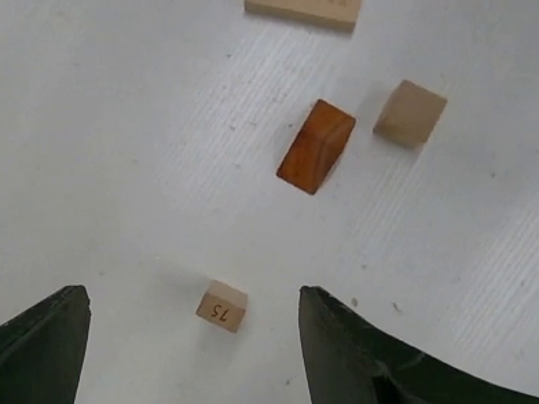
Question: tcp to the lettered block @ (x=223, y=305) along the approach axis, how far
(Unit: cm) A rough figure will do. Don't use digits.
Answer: eight centimetres

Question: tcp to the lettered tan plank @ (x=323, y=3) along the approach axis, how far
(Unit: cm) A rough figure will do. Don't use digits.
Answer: twenty-six centimetres

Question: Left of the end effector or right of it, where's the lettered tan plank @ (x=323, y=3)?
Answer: right

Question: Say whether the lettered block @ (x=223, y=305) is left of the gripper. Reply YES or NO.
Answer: NO

